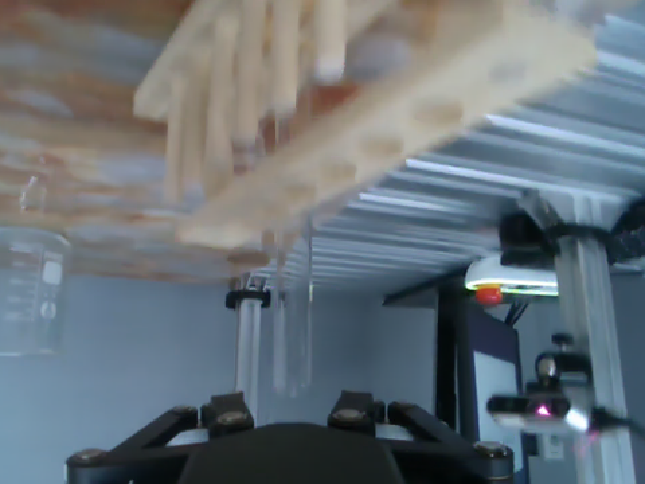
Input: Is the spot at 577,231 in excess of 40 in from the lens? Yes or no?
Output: no
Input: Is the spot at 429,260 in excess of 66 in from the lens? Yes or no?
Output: no
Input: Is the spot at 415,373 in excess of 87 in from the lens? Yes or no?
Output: no
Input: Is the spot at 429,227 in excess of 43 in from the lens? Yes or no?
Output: no
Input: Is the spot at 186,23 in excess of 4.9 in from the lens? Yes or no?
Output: yes
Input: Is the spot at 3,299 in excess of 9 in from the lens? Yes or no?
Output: yes
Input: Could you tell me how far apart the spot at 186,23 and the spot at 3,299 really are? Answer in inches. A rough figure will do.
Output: 16 in
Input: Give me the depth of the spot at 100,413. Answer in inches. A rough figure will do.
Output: 37 in
